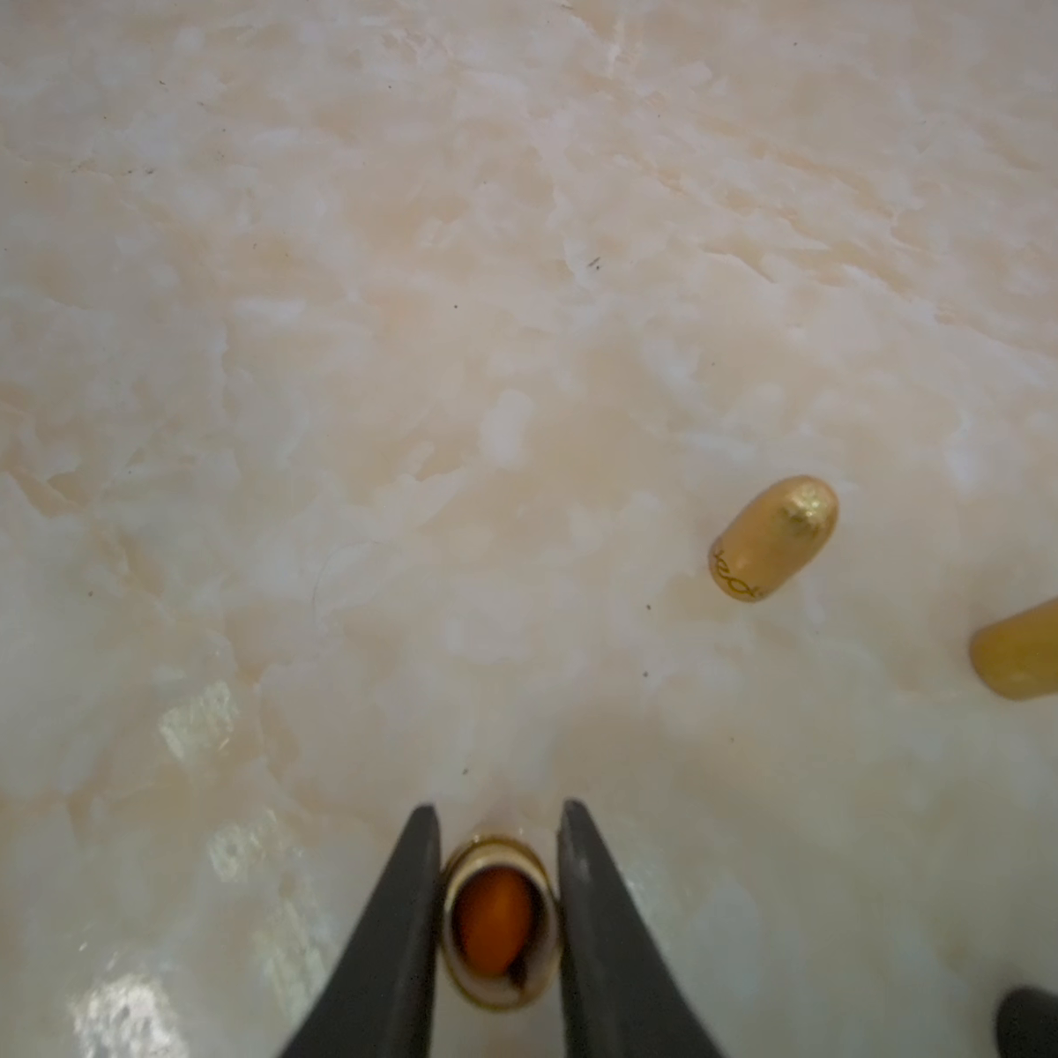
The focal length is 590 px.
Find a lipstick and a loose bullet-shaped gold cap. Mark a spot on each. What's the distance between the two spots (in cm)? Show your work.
Lipstick: at (498, 914), depth ≈ 8.5 cm
Loose bullet-shaped gold cap: at (778, 541), depth ≈ 13.4 cm
Offset across the image ≈ 7.9 cm
Depth offset = 13.4 − 8.5 = 4.9 cm
Straight-line distance = √(offset across the image² + depth offset²) = √(7.9² + 4.9²) = 9.3 cm
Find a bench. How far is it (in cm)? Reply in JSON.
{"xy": [313, 368], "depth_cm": 18.3}
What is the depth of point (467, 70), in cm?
24.9
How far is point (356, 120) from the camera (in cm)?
23.3
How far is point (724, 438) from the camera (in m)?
0.18
